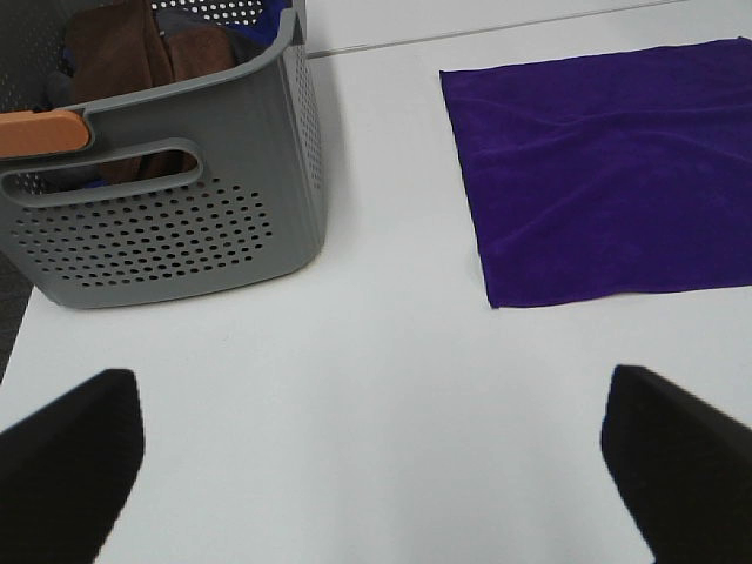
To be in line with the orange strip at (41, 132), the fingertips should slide 18.1 cm left.
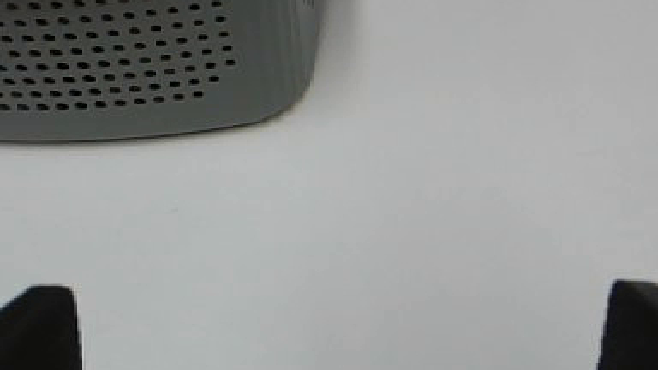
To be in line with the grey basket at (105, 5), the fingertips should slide 10.4 cm left.
